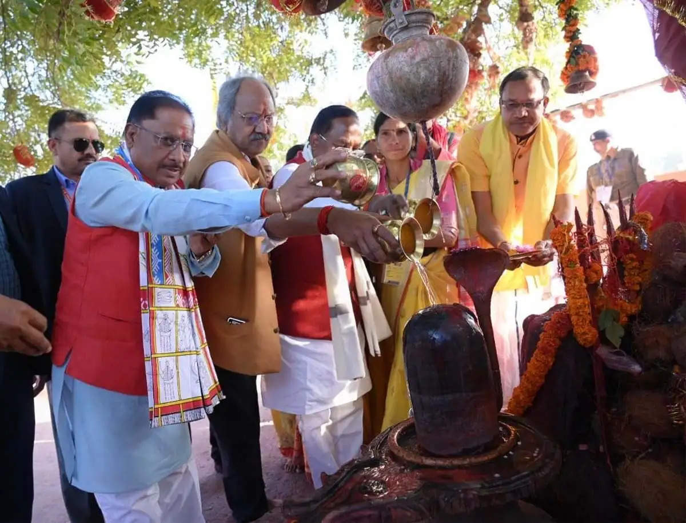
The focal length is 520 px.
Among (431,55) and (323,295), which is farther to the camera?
(323,295)

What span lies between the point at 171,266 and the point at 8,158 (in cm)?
535

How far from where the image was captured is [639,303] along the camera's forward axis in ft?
6.44

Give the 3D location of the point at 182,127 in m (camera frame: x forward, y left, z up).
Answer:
(2.01, 0.61, 0.51)

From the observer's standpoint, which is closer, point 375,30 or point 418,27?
point 418,27

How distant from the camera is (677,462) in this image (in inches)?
68.6

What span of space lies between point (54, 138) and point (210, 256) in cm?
171

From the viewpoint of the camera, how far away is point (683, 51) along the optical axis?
180cm

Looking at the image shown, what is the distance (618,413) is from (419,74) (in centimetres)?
141

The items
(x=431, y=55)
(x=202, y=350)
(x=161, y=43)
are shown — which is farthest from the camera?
(x=161, y=43)

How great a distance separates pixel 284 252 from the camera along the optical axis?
2.83 metres

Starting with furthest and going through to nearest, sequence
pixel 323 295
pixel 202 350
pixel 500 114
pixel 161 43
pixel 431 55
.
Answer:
1. pixel 161 43
2. pixel 500 114
3. pixel 323 295
4. pixel 202 350
5. pixel 431 55

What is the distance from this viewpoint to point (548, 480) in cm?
146

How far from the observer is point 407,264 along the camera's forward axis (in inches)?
124

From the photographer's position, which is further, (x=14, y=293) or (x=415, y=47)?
(x=14, y=293)

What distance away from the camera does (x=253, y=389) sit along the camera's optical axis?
8.88ft

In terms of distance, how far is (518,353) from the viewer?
3.45 meters

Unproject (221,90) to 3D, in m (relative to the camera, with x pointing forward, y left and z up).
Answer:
(2.60, 0.60, 0.85)

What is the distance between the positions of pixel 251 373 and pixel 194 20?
3812mm

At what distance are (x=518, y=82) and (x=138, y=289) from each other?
8.26 feet

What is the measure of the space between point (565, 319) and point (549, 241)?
104 centimetres

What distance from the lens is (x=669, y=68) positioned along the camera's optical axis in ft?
6.19

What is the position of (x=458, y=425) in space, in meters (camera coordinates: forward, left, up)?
(1.58, -0.35, -0.49)
